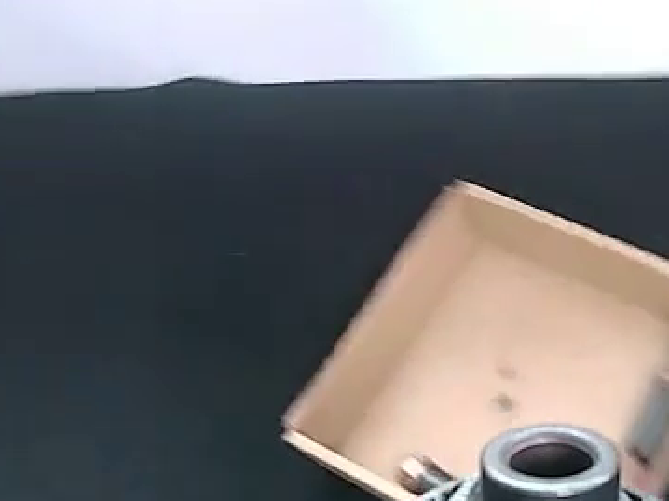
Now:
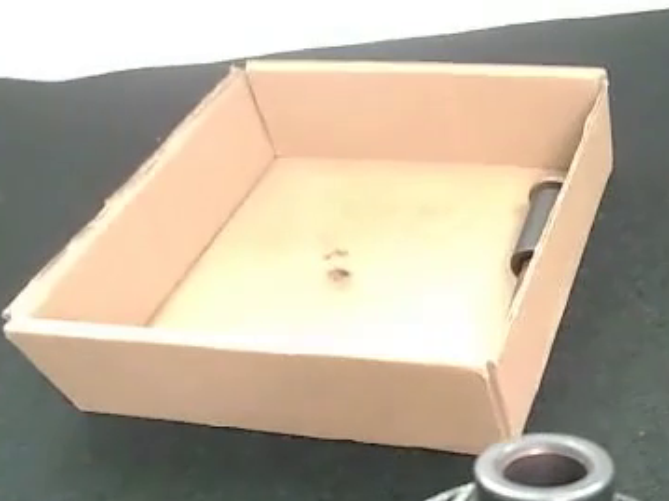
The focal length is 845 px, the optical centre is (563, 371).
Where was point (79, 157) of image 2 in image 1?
[290, 196]
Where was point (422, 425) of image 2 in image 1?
out of view
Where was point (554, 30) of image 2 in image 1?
out of view
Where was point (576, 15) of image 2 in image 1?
out of view
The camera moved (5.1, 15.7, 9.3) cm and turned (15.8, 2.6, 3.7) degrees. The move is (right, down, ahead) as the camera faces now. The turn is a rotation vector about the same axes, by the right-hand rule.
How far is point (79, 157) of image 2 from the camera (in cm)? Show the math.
In image 1: (290, 196)
Lens distortion: small
Corrected for the turn = (290, 196) rotated by (-15.8, -2.6, -3.7) degrees = (248, 450)
Shift in y = 450 − 157 = 293 px
Pixels from centre = 450 − 371 = 79 px
Depth = (focal length × move down − pixels from centre × move ahead) ÷ shift = (845 × 15.7 − 79 × 9.3) ÷ 293 = (13266.5 − 734.7) ÷ 293 = 12531.8 ÷ 293 = 42.8 cm
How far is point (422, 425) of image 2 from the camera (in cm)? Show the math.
In image 1: out of view, so can't triangulate
Depth ≈ 25.1 cm
